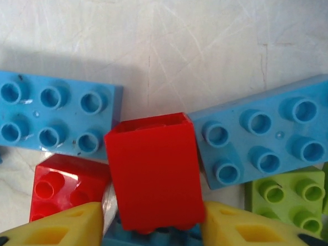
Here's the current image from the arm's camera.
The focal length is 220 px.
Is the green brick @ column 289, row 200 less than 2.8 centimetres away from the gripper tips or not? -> no
